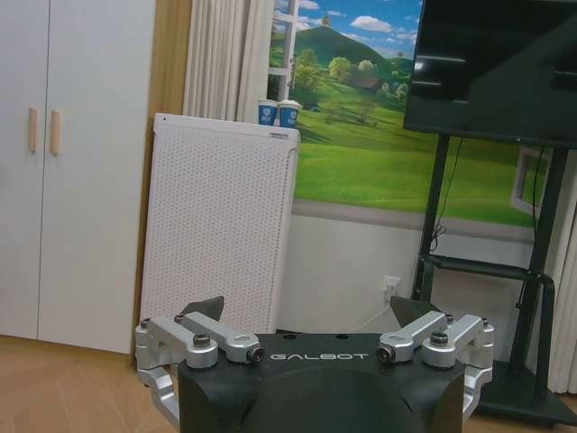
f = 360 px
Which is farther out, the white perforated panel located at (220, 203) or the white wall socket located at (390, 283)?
the white wall socket
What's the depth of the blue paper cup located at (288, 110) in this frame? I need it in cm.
Approximately 142.0cm.
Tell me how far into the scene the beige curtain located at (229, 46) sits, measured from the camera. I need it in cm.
The beige curtain located at (229, 46) sits about 163.0cm away.
